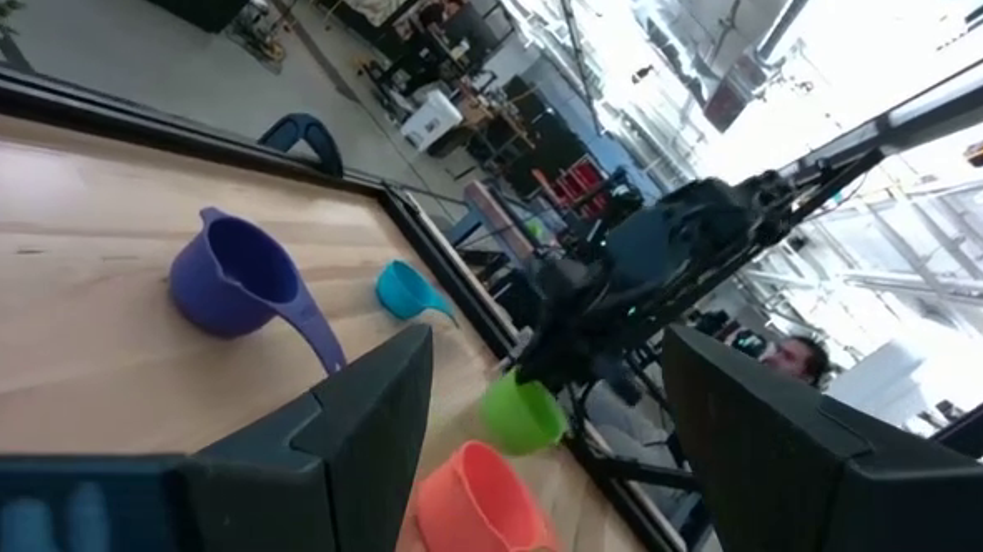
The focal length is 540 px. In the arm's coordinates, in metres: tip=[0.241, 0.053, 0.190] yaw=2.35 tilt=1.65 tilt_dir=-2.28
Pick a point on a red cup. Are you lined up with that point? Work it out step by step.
Red cup: pixel (478, 512)
Where the gripper would land if it went straight down: below the image
Gap right in the image: about 0.134 m
Gap up in the image: about 0.205 m
Image right, in the arm's axes = (cos(yaw), sin(yaw)) = (cos(2.35), sin(2.35)) = (-0.703, 0.711)
Image up, in the arm's axes = (-sin(yaw), cos(yaw)) = (-0.711, -0.703)
Move = gap right * image right + gap up * image up = 0.134 * (-0.703, 0.711) + 0.205 * (-0.711, -0.703) = (-0.240, -0.049) m
Goal = tip + move = (0.241, 0.053) + (-0.240, -0.049) = (0.001, 0.004) m
Length of the move = sqrt((-0.240)^2 + (-0.049)^2) = 0.245 m
Lined up (within 0.02 m)? 0.245 >= 0.02, so no
